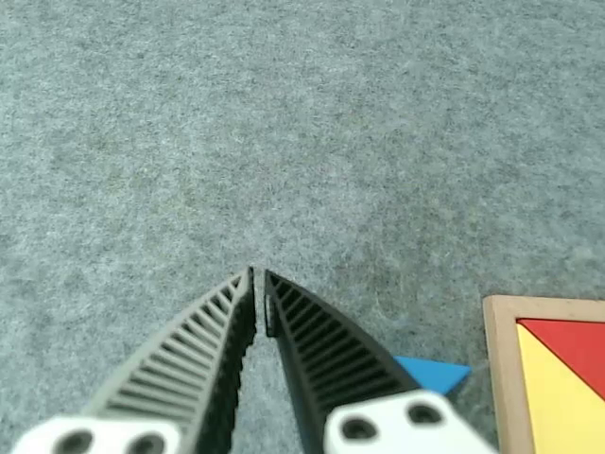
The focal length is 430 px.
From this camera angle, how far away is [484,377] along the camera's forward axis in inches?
7.35

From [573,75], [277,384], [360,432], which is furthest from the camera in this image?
[573,75]

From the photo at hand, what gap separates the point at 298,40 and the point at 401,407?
247 millimetres

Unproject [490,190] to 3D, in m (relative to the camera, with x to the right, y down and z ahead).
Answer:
(0.100, -0.020, 0.228)

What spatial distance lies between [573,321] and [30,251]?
0.835 ft

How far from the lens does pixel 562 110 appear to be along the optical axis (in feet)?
0.827

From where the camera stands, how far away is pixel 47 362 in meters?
0.185

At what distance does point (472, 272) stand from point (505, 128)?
0.094 metres

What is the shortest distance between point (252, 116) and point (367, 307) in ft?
0.411

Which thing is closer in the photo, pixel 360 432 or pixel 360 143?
pixel 360 432

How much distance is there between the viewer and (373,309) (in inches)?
7.83

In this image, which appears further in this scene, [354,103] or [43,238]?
[354,103]

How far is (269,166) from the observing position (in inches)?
9.07

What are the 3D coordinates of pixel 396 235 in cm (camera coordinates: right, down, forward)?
(4.8, 0.3, 21.5)

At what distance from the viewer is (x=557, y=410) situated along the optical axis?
0.594 feet

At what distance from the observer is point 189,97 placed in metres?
0.249

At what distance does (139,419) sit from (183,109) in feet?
0.661

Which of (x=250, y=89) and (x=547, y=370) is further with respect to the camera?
(x=250, y=89)

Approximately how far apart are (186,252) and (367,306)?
0.298 ft

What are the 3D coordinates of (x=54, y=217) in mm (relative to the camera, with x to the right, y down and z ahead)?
(-124, -6, 215)

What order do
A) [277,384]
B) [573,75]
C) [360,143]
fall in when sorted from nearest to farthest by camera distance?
1. [277,384]
2. [360,143]
3. [573,75]

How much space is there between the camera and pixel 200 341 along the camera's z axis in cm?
9.7

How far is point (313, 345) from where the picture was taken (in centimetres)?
9.7
